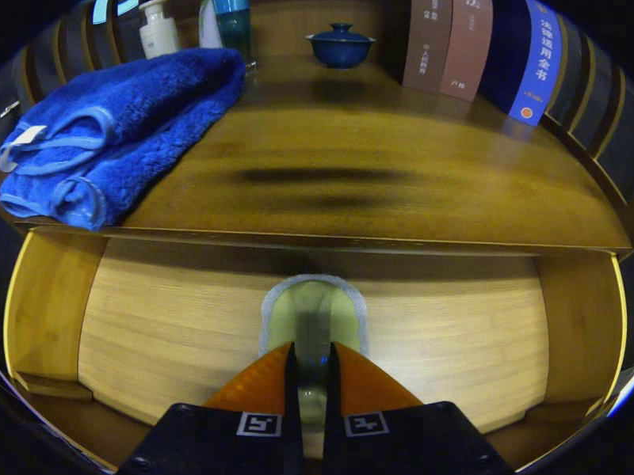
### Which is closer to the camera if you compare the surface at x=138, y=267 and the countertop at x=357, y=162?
The countertop at x=357, y=162.

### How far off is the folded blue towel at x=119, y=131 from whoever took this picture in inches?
3.3 inches.

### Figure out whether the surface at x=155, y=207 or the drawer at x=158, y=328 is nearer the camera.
The surface at x=155, y=207.

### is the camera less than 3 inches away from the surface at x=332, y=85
No.

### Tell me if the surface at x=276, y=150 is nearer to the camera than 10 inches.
Yes.

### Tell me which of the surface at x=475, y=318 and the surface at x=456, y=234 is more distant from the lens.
The surface at x=475, y=318.

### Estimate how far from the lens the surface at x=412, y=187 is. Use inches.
4.5 inches.

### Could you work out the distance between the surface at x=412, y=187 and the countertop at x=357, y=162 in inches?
1.2 inches.

